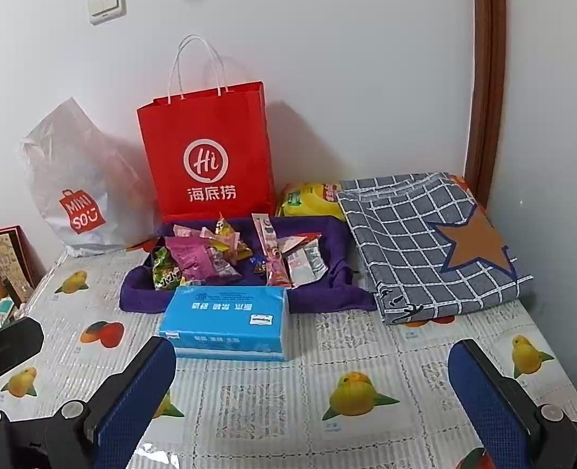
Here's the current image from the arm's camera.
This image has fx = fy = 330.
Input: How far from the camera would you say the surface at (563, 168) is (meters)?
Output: The camera is 0.410 meters from the surface at (563, 168).
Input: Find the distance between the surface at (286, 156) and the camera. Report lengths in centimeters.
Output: About 69.5 centimeters.
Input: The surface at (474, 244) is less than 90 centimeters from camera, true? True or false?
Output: true
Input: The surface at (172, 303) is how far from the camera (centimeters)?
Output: That's 40.6 centimeters.
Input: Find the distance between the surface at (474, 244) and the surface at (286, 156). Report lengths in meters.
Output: It's about 0.417 meters.
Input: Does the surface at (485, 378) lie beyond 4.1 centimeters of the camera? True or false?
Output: true
